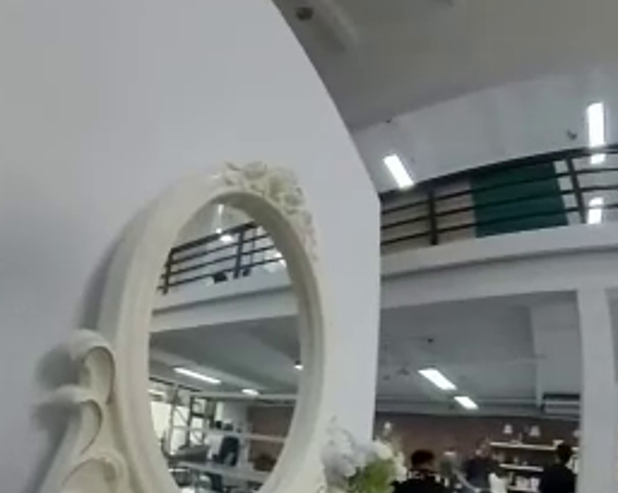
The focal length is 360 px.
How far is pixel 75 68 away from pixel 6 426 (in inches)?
21.24

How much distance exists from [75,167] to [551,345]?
4.273m

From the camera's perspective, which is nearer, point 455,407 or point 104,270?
point 104,270

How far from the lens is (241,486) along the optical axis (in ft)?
1.760

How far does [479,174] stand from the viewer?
354.2 centimetres

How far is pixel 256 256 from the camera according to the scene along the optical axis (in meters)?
0.736

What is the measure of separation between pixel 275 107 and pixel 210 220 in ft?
1.586

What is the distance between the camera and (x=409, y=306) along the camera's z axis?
3297mm

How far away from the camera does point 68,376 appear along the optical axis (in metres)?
0.369

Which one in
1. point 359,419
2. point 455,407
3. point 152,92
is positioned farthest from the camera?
point 455,407

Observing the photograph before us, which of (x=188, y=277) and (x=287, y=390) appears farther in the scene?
(x=287, y=390)

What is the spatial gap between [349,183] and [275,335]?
0.673 m

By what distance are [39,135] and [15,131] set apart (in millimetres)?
34

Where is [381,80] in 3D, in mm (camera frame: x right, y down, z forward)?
(862, -1972, 4538)

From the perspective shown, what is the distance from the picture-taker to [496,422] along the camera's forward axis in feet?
17.277

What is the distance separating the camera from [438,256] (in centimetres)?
317.0

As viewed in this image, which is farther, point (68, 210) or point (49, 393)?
point (68, 210)

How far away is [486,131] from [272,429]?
5.079m

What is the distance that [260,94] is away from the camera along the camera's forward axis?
0.934 metres

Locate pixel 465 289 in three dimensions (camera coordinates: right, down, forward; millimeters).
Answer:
(1277, 294, 2986)

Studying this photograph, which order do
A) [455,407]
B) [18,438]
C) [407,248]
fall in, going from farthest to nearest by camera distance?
1. [455,407]
2. [407,248]
3. [18,438]

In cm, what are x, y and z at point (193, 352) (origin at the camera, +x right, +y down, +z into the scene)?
(-18.2, 16.1, 54.1)

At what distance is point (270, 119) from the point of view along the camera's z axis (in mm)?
939
